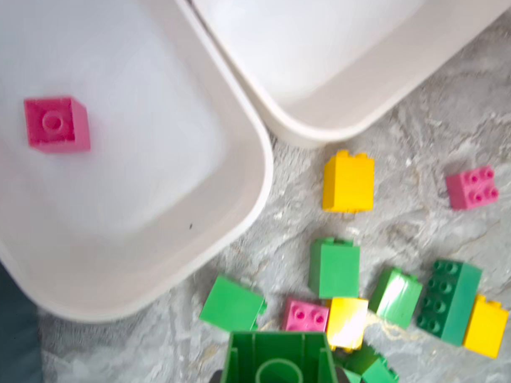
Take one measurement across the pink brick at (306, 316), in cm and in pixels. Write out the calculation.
Physical span ≈ 3.3 cm
Opposite edges: (285, 314), (327, 318)
Span in pixels = sqrt((327 - 285)^2 + (318 - 314)^2) = 42 px
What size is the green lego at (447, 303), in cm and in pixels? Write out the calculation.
Physical span ≈ 6.1 cm
Opposite edges: (438, 337), (459, 262)
Span in pixels = sqrt((459 - 438)^2 + (337 - 262)^2) = 78 px
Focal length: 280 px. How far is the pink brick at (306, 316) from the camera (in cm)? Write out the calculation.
Distance from the camera = focal length * physical span / span in pixels = 280 * 3.3 / 42 = 22.0 cm
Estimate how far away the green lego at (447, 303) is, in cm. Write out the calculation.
Distance from the camera = focal length * physical span / span in pixels = 280 * 6.1 / 78 = 21.9 cm
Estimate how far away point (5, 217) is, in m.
0.168
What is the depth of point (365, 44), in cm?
25.4
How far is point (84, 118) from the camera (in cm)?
21.1
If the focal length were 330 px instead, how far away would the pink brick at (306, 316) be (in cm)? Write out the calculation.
Distance from the camera = focal length * physical span / span in pixels = 330 * 3.3 / 42 = 25.9 cm
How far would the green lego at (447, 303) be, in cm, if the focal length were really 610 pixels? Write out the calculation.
Distance from the camera = focal length * physical span / span in pixels = 610 * 6.1 / 78 = 47.7 cm
